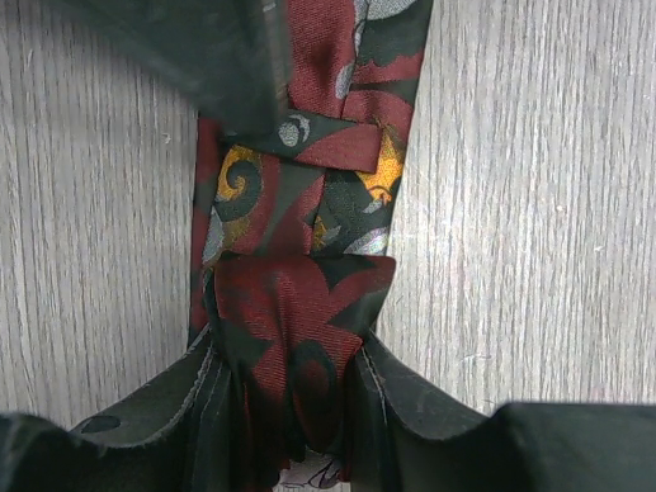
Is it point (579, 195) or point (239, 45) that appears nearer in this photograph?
point (239, 45)

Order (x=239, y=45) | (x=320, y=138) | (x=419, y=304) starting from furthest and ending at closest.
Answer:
(x=419, y=304) > (x=320, y=138) > (x=239, y=45)

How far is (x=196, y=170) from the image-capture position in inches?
6.06

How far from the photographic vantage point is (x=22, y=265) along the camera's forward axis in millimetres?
155

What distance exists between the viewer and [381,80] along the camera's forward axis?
5.78 inches

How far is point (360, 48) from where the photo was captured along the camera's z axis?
0.145 m

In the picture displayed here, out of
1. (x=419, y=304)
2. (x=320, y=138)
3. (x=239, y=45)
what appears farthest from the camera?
(x=419, y=304)

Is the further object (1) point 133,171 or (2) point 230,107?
(1) point 133,171

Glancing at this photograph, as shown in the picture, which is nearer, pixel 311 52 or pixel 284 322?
pixel 284 322

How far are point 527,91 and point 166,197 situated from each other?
118 mm

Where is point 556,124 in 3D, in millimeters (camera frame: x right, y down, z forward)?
(72, -38, 162)

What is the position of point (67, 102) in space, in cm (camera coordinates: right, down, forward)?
(-8.1, -4.5, 15.3)

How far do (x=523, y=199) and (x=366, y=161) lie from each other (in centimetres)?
5.6

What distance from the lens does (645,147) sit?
16.3cm

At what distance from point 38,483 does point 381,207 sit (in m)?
0.119

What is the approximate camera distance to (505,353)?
0.542ft

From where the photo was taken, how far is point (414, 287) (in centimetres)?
16.2

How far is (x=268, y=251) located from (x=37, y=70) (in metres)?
0.093

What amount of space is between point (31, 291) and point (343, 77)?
119mm

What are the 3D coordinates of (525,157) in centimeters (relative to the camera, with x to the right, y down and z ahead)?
(6.3, -2.8, 16.2)

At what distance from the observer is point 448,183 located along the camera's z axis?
6.33 inches

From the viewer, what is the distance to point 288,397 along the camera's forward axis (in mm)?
115

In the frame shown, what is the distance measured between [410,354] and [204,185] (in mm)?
85
